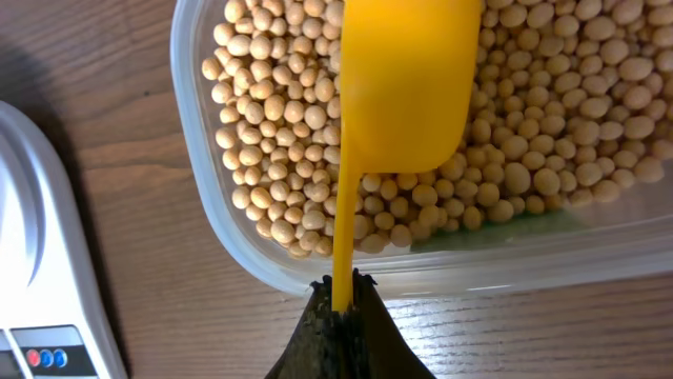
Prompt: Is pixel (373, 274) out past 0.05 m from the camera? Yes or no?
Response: yes

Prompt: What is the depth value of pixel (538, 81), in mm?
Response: The camera sees pixel (538, 81) at a depth of 106 mm.

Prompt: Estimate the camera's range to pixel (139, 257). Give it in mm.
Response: Measured from the camera, pixel (139, 257) is 221 mm away.

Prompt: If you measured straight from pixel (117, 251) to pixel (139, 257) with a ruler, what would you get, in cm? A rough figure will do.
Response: Measured point to point, pixel (117, 251) and pixel (139, 257) are 2 cm apart.

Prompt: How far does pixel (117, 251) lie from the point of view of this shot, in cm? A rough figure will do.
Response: Pixel (117, 251) lies at roughly 23 cm from the camera.

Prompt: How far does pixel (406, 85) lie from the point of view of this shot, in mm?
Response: The camera is separated from pixel (406, 85) by 85 mm.

